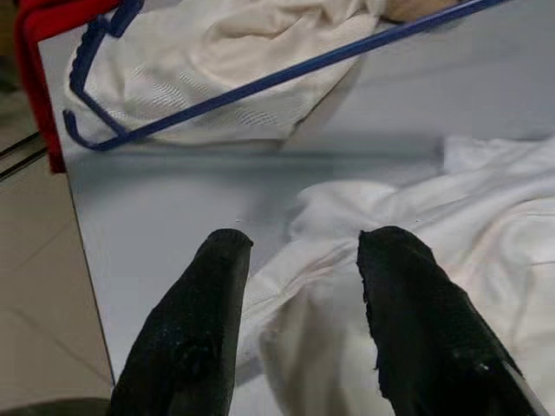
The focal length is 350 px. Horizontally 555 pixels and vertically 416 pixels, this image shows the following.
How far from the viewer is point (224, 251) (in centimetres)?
8.4

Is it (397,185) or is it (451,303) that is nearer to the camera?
(451,303)

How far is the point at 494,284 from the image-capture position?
0.155 metres

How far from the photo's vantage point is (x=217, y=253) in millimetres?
82

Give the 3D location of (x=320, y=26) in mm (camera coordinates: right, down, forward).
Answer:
(39, -163, 315)

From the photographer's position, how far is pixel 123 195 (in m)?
0.236

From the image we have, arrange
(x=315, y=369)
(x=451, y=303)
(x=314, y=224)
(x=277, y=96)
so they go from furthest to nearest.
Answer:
(x=277, y=96) → (x=314, y=224) → (x=315, y=369) → (x=451, y=303)

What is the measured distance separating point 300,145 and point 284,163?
2.0 cm

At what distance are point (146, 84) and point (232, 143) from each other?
0.101 metres

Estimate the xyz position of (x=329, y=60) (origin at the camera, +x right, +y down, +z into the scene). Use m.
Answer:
(0.027, -0.077, 0.184)

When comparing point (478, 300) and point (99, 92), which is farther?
point (99, 92)

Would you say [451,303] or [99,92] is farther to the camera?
[99,92]

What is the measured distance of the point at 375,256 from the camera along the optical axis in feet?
0.299

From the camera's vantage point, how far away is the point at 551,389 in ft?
0.419

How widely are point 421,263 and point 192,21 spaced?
14.22 inches

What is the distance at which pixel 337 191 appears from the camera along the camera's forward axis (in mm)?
213

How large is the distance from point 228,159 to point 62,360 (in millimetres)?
823

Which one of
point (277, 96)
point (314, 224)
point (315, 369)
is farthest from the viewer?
point (277, 96)

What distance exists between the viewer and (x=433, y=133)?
0.773 ft

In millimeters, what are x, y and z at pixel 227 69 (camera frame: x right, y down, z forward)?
(-41, -110, 283)

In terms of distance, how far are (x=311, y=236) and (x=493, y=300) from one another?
0.089m

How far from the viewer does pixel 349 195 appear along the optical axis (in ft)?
0.685

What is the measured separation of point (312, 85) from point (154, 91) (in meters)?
0.126
